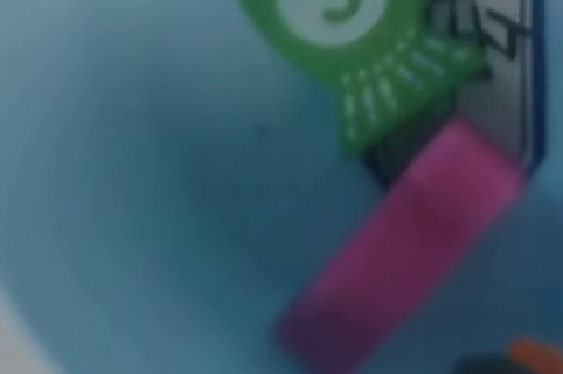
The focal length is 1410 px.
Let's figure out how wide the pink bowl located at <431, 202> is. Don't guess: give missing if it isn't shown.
missing
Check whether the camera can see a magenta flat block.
yes
